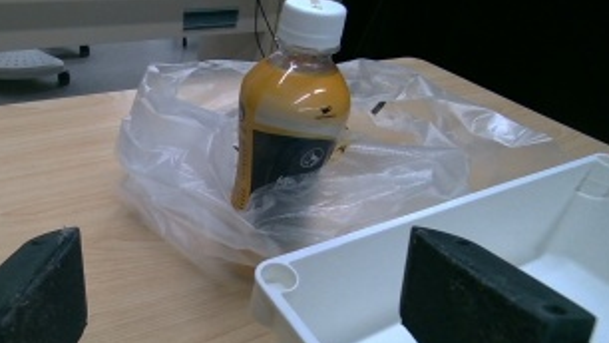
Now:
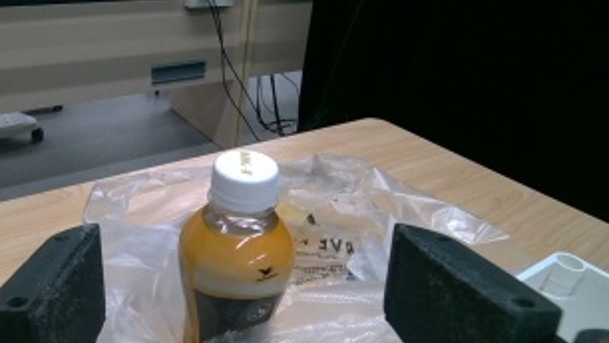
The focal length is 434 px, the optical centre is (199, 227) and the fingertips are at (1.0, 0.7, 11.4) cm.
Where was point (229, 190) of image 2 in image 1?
[298, 24]
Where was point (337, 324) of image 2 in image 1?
[385, 174]
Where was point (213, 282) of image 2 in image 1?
[274, 119]
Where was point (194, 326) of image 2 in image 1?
[245, 177]
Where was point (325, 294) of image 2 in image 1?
[374, 147]
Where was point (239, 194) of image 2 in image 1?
[308, 26]
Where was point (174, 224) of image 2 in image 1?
[220, 114]
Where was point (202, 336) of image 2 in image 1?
[253, 186]
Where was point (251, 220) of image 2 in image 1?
[315, 58]
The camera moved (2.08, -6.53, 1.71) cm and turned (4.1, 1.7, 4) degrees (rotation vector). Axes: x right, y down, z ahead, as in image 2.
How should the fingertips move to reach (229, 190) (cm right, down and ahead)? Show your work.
Match in image 1: (298, 24)
Lens distortion: small
Without the rotation = (298, 24) rotated by (-4.1, -1.7, -4) degrees = (269, 56)
Shift in y = 56 - 190 = -134 px
Pixels from centre = 56 - 227 = -171 px
Depth = (focal length × move down - pixels from centre × move ahead) / shift = (434 × (-6.53) - (-171) × 1.71) / (-134) = (-2834.02 - (-292.41)) / (-134) = -2541.61 / (-134) = 19.0 cm
Right of the camera = (x - centre x) × depth / focal length = (229 - 199) × 19.0 / 434 = 1.3 cm
Down from the camera = (y - centre y) × depth / focal length = (190 - 227) × 19.0 / 434 = -1.6 cm
Offset = (right, down, depth) - fingertips = (1.3, -1.6, 19.0) - (1.0, 0.7, 11.4) = (0.3, -2.3, 7.6) cm
Is that point where the fingertips would close? no
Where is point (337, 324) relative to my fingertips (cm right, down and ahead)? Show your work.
Match in image 1: (385, 174)
Lens distortion: small
Without the rotation = (385, 174) rotated by (-4.1, -1.7, -4) degrees = (366, 194)
Shift in y = 194 - 324 = -130 px
Pixels from centre = 194 - 227 = -33 px
Depth = (focal length × move down - pixels from centre × move ahead) / shift = (434 × (-6.53) - (-33) × 1.71) / (-130) = (-2834.02 - (-56.43)) / (-130) = -2777.59 / (-130) = 21.4 cm
Right of the camera = (x - centre x) × depth / focal length = (337 - 199) × 21.4 / 434 = 6.8 cm
Down from the camera = (y - centre y) × depth / focal length = (324 - 227) × 21.4 / 434 = 4.8 cm
Offset = (right, down, depth) - fingertips = (6.8, 4.8, 21.4) - (1.0, 0.7, 11.4) = (5.8, 4.1, 10.0) cm
Is that point where the fingertips would close? no
